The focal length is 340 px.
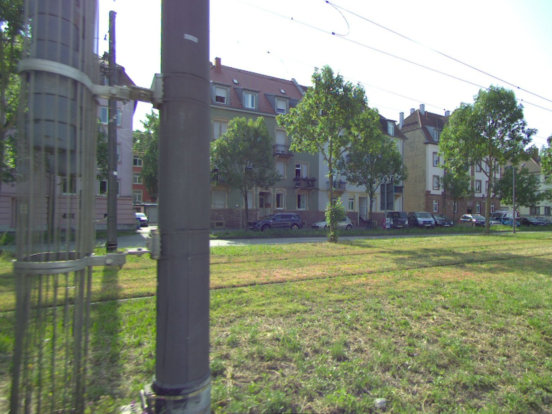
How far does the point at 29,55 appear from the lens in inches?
63.7

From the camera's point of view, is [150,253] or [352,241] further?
[352,241]

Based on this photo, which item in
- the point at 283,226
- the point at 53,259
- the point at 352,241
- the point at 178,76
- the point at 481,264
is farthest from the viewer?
the point at 283,226

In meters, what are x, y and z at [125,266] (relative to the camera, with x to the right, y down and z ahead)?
(-3.39, 1.31, 7.90)

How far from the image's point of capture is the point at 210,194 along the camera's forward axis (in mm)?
35139

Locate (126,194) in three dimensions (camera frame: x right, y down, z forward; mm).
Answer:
(-13382, -1106, 31415)

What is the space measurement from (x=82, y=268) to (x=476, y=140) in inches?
1034

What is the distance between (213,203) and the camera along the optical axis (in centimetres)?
3546

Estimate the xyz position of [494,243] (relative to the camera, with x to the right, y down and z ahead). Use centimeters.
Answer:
(910, 147, 1356)

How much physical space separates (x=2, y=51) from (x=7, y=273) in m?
7.44

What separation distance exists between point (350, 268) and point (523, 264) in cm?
451

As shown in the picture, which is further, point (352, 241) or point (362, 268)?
point (352, 241)

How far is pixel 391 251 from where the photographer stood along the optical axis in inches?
433

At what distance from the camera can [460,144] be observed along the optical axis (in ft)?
73.5

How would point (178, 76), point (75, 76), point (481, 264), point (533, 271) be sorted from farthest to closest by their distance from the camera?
point (481, 264) > point (533, 271) > point (178, 76) > point (75, 76)

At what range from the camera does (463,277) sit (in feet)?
21.1

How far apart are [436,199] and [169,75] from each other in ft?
181

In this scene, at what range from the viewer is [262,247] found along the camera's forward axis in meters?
12.2

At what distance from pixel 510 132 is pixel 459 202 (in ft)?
111

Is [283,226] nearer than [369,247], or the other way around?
[369,247]

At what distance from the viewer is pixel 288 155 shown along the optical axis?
38.4 metres

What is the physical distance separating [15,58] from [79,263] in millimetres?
7907

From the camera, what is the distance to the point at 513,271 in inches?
288
